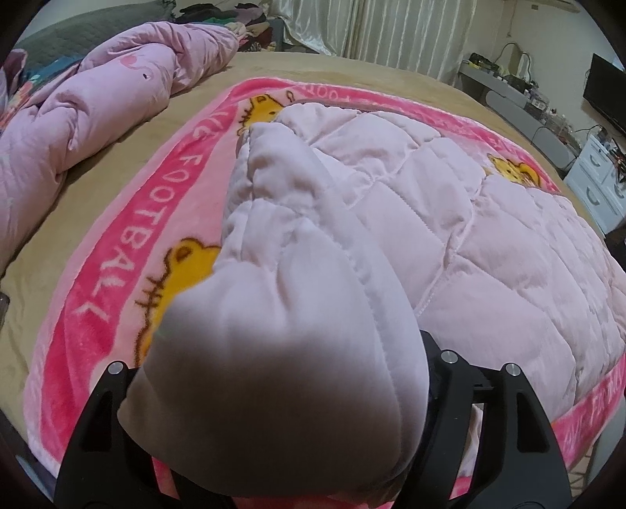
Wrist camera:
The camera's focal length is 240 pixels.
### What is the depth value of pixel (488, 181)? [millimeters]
That's 169 millimeters.

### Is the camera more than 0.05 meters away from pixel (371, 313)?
yes

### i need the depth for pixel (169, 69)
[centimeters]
Roughly 42.8 centimeters.

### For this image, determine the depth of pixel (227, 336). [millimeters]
62 millimeters from the camera.

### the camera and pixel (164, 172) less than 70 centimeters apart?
yes

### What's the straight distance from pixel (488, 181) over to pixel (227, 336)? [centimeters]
My estimate is 22.8 centimeters.

